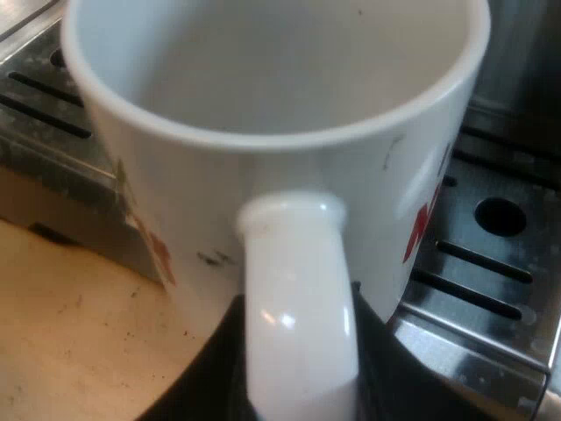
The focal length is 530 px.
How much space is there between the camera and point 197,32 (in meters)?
0.143

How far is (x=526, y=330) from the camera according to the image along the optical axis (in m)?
0.182

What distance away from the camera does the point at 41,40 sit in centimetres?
29.8

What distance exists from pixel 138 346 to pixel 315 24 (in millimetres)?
162

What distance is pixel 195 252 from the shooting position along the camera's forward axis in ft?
0.366

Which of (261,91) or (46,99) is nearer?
(261,91)

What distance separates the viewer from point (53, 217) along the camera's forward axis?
0.791 feet

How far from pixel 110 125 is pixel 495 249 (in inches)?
6.09

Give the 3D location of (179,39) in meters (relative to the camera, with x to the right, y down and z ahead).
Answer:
(-0.029, -0.048, 0.141)

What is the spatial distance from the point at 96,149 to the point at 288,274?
18.4 cm

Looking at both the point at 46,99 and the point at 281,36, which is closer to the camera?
the point at 281,36

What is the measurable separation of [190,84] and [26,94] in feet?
0.499

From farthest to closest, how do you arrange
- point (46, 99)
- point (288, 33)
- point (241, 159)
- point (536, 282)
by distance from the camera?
1. point (46, 99)
2. point (536, 282)
3. point (288, 33)
4. point (241, 159)

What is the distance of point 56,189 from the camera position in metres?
0.228

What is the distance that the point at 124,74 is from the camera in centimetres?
12.8

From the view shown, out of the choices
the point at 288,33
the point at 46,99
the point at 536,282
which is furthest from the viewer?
the point at 46,99

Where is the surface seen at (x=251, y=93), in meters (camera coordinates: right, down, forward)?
(-0.011, -0.039, 0.163)

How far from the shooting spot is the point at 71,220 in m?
0.234

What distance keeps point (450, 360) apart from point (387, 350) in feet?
0.357

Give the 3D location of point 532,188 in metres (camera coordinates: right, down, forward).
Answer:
(0.101, -0.013, 0.223)

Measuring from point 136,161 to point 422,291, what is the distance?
0.125 meters

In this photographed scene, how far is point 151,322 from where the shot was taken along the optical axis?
0.246 metres

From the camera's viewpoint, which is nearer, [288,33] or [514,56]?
[288,33]
